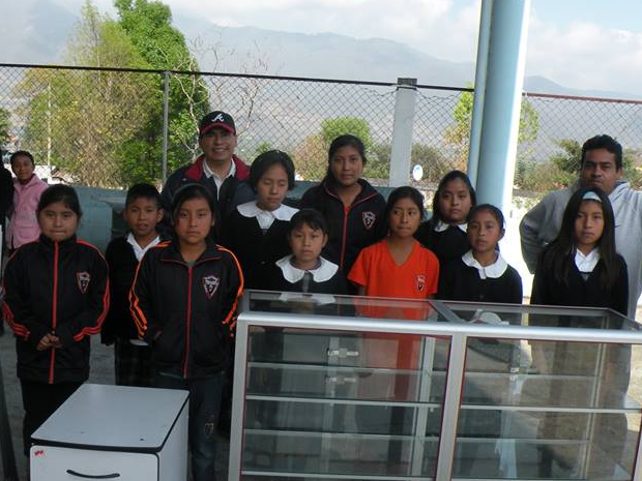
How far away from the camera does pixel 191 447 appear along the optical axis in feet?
11.1

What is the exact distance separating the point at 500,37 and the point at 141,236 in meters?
3.60

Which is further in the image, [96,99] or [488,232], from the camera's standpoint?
[96,99]

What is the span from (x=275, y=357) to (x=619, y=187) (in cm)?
203

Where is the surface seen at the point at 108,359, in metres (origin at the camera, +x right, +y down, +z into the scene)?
(-1.61, 0.90, 5.91)

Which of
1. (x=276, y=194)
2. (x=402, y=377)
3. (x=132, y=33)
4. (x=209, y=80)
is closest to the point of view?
(x=402, y=377)

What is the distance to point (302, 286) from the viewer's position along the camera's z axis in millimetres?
3641

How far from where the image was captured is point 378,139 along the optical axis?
9.38 meters

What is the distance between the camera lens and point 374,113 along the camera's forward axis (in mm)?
9126

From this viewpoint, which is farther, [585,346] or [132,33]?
[132,33]

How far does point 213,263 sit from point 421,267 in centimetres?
108

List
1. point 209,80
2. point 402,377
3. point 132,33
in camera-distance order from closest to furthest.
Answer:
point 402,377 → point 209,80 → point 132,33

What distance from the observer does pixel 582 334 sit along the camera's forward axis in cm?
302

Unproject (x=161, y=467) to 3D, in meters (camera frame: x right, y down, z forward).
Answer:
(-0.55, 0.78, 2.67)

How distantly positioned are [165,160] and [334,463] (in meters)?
6.25

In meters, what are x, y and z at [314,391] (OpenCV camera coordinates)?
(-0.03, 0.63, 3.28)

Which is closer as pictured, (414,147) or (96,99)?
(414,147)

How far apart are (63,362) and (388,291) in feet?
5.05

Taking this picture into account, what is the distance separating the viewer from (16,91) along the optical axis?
37.7 ft

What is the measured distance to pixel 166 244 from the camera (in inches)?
130

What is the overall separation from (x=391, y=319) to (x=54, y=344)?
146cm

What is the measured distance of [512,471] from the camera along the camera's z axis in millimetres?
3534

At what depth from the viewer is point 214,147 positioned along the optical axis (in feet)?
14.5
